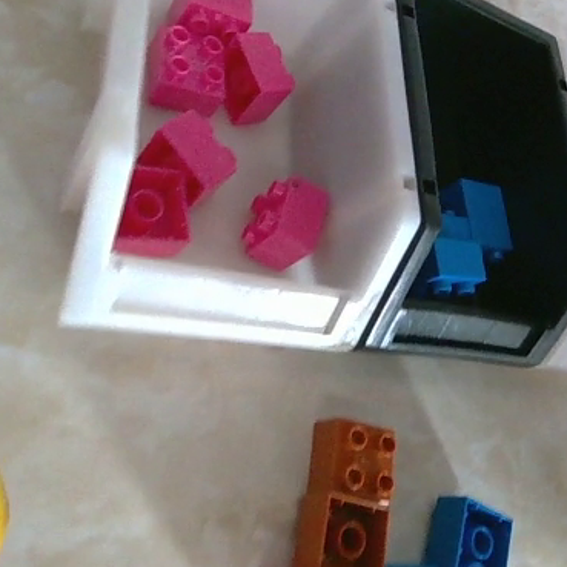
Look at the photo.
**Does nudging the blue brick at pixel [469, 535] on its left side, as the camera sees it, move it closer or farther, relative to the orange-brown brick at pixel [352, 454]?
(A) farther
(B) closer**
A

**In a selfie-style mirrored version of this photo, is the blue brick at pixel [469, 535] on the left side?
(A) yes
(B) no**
A

